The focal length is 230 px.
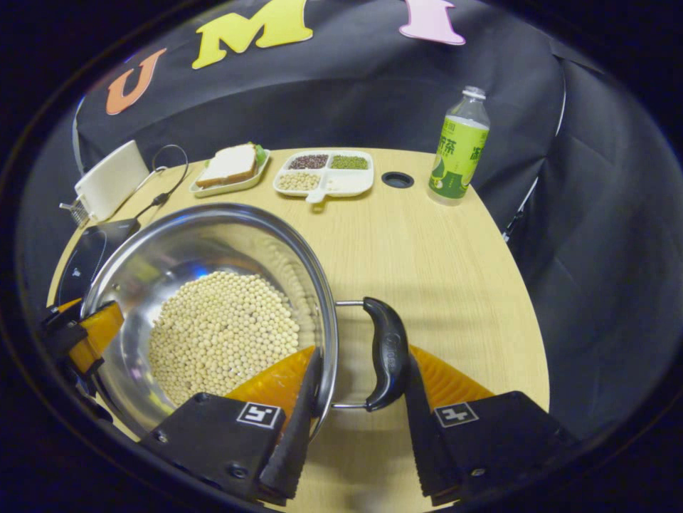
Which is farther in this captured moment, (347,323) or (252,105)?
(252,105)

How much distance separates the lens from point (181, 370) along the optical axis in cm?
15.4

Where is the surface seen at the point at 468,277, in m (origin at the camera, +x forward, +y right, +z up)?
(0.238, 0.148, -0.027)

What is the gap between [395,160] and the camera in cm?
42.7

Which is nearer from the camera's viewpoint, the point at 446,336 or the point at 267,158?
the point at 446,336

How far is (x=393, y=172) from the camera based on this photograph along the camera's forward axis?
391 mm

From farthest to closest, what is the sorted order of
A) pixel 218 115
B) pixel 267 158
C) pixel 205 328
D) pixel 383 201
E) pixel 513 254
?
1. pixel 513 254
2. pixel 218 115
3. pixel 267 158
4. pixel 383 201
5. pixel 205 328

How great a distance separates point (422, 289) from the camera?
9.10 inches

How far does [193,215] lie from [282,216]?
0.457 feet

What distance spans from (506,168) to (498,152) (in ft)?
0.24

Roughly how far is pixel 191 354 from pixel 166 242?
13.6 cm

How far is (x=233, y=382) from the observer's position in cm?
15.4

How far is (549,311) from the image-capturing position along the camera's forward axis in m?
0.48

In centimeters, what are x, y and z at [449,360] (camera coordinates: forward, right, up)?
(17.6, 10.0, -11.1)

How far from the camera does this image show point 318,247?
277 mm

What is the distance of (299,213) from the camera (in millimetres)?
321

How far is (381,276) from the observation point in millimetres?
245

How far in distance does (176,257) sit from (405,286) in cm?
26.0

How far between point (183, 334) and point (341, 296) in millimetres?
176

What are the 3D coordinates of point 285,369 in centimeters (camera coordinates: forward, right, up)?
(10.9, -3.2, -6.9)

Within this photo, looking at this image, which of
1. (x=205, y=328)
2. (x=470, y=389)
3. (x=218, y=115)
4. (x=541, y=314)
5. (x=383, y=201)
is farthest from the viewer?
(x=541, y=314)

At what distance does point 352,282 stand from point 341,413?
5.90 inches
